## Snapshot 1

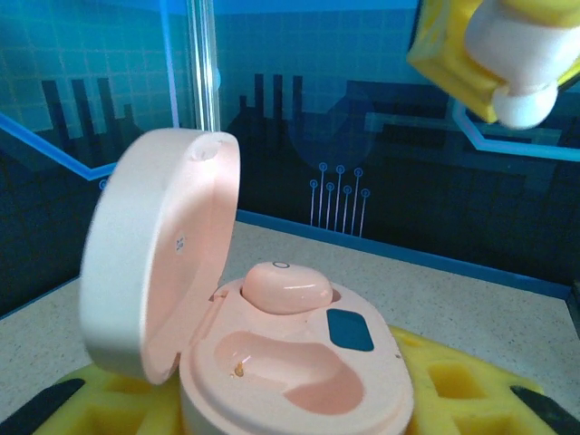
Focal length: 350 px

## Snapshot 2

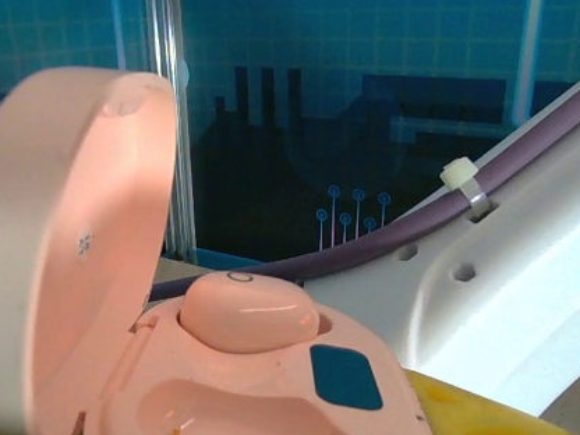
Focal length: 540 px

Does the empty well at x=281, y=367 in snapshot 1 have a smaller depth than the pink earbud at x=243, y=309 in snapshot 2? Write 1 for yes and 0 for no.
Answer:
1
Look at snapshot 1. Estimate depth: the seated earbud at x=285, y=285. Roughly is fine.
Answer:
3 inches
